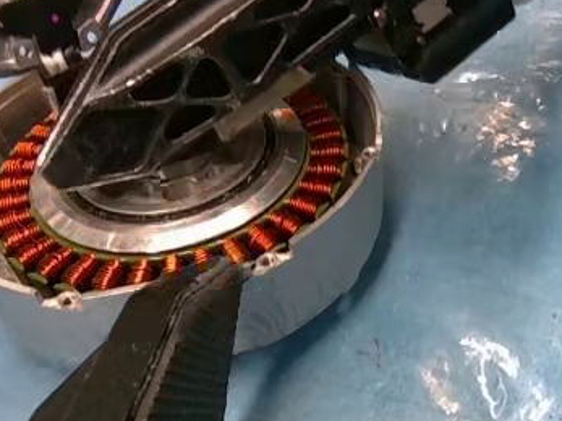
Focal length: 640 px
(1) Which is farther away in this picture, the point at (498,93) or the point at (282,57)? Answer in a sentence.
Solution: Between the point at (282,57) and the point at (498,93), the one that lies farther from the camera is the point at (498,93).
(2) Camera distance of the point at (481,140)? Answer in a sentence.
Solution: Looking through the camera, the point at (481,140) is about 18.5cm away.
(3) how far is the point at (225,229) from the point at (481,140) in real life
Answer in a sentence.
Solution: Between the point at (481,140) and the point at (225,229), the distance is 9.4cm.
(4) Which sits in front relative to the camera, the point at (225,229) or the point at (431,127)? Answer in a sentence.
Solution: From the camera's viewpoint, the closer of the point at (225,229) and the point at (431,127) is the point at (225,229).
